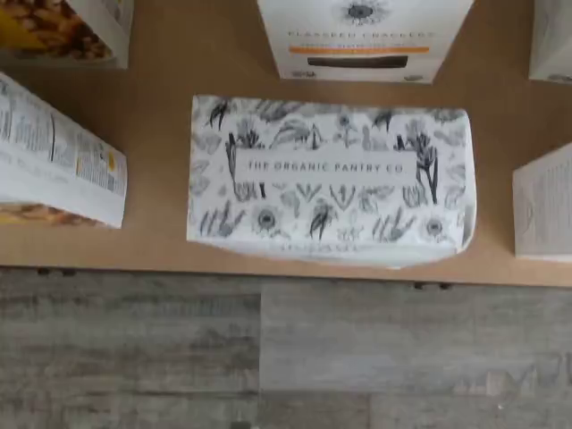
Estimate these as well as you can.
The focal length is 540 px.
Input: Figure out whether the point at 377,153 or the point at 133,151 is nearer the camera.
Output: point at 377,153
Input: Estimate how far from the lens the point at 75,79 is. Answer in centimeters.
Output: 43.7
Input: Report the depth value at the point at 388,134. Answer in centimeters.
Output: 22.4
Input: Find the real distance, not the image one, between the point at 388,134 and the point at 377,153. Answer in centimeters.
Output: 0.9
Input: Range to the point at 552,338 (centimeters)?
Output: 46.4
Input: What's the depth to the point at 311,315 (centimeters)?
Output: 47.9
Input: What distance separates the point at 358,81 from the camera (centimeters)?
Output: 42.5
